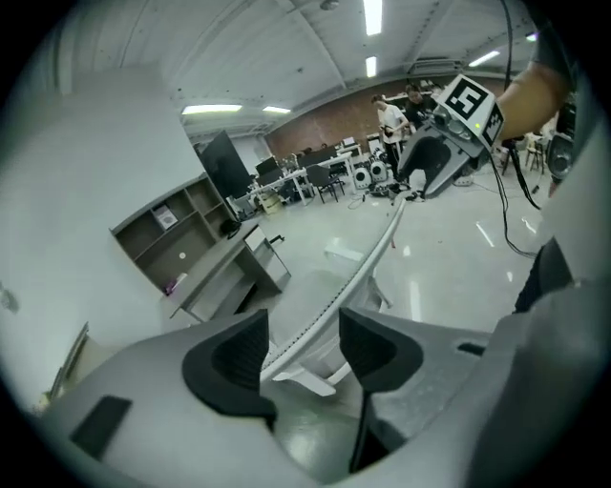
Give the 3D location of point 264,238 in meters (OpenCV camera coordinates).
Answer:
(-0.328, -0.023, 1.250)

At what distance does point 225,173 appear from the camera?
1531mm

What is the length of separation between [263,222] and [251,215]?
1.153 m

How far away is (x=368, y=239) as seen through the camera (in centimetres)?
144.6

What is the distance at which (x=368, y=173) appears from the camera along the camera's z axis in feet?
8.138

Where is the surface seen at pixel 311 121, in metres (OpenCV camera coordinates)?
(0.345, -4.203, 4.156)

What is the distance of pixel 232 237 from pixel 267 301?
713 mm

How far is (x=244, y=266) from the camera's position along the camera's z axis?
131.8 centimetres

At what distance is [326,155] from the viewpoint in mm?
2286

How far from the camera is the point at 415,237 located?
3.833 ft

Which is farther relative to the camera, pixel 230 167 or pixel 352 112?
pixel 352 112

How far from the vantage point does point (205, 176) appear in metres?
1.079

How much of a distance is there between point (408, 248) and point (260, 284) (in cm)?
150.5

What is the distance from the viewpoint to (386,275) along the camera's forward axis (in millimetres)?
1026

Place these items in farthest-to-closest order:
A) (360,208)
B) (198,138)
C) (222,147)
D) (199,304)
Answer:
(198,138) > (360,208) > (222,147) > (199,304)

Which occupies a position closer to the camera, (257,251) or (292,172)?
(257,251)

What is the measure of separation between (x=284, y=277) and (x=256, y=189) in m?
2.759

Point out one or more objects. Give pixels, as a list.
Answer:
- grey desk (227, 272)
